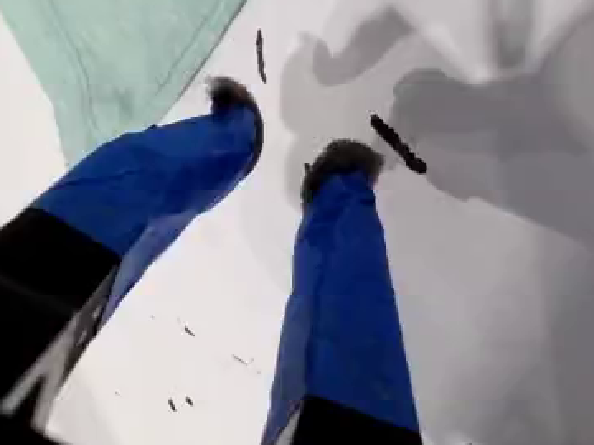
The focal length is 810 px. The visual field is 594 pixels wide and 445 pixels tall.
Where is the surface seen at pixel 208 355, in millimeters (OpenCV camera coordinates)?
(-26, 40, 241)

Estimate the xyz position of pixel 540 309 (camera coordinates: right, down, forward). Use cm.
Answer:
(5.0, 1.8, 16.6)

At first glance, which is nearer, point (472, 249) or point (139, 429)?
point (472, 249)

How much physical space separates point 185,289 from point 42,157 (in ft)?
0.234

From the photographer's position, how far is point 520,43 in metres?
0.154

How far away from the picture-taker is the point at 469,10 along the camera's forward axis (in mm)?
159

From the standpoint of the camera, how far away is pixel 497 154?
0.536ft

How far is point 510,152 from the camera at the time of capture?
0.161 m

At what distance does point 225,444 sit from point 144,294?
53 mm

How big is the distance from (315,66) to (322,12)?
0.040 ft

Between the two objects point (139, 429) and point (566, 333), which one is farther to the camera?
point (139, 429)

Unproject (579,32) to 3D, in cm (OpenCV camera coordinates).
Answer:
(5.1, -3.4, 14.7)

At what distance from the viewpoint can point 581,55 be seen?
0.148 metres

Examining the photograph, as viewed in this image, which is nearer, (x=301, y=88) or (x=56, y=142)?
(x=301, y=88)

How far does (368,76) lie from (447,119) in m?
0.021

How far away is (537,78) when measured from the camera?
0.505 ft

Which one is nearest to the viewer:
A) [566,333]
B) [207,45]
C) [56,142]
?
[566,333]

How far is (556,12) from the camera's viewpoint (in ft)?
0.487

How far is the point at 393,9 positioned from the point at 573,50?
39 mm

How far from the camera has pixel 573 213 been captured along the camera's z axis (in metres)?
0.156

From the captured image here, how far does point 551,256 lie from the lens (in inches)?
6.36

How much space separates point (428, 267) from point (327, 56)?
0.053 metres

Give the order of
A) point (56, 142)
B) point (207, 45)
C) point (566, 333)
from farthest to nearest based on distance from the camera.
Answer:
point (56, 142) → point (207, 45) → point (566, 333)
